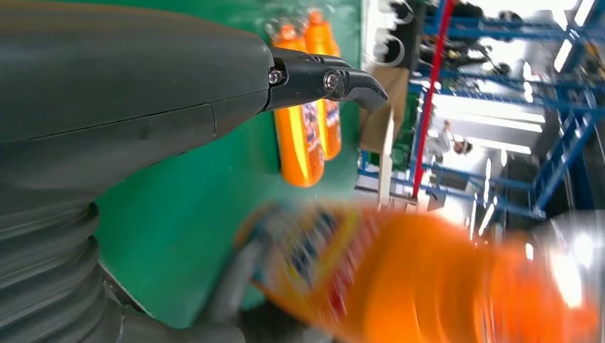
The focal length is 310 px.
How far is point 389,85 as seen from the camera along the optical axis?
34.60 inches

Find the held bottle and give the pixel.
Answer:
(429, 278)
